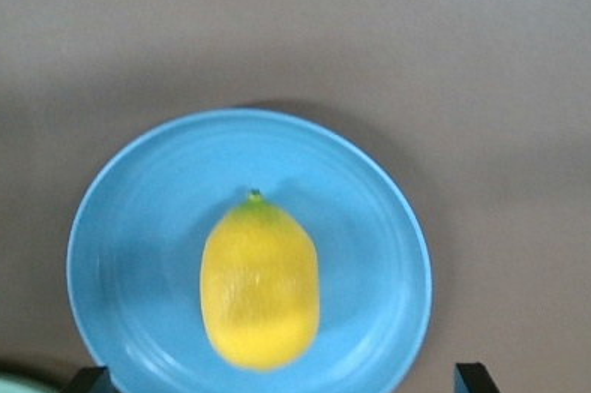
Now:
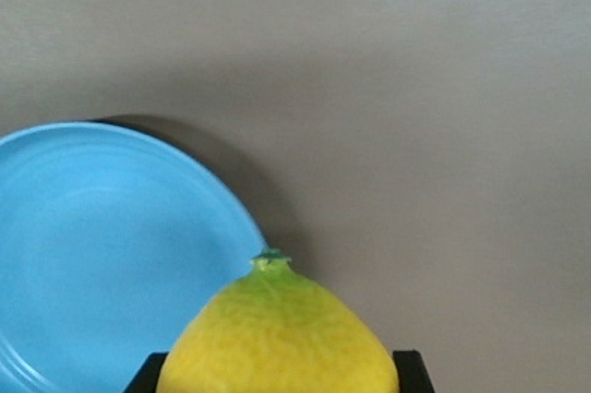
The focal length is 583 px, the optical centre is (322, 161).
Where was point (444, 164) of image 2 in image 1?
[580, 132]
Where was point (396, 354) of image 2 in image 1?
on the gripper
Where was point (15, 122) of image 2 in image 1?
[151, 123]
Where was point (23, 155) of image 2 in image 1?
[167, 154]
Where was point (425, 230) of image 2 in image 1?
[562, 198]
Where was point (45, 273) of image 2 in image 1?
[188, 270]
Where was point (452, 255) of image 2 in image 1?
[589, 221]
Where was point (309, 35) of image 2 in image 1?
[445, 15]
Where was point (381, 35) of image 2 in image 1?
[516, 10]
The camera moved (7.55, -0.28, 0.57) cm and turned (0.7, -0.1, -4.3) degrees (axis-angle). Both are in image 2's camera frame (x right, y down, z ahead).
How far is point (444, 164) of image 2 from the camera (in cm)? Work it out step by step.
In image 1: (580, 132)
Lens distortion: small
Without the rotation = (580, 132) rotated by (-0.7, 0.1, 4.3) degrees = (582, 159)
Disparity in x = 582 - 444 = 138 px
Pixels from centre = 582 - 322 = 260 px
Depth = (focal length · move right - pixels from centre · move ahead) / disparity = (583 · 7.55 - 260 · 0.57) / 138 = (4401.65 - 148.2) / 138 = 4253.45 / 138 = 30.8 cm
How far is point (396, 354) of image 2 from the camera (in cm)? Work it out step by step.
In image 1: it moves with the camera, so can't triangulate
Depth by eye ≈ 15.0 cm
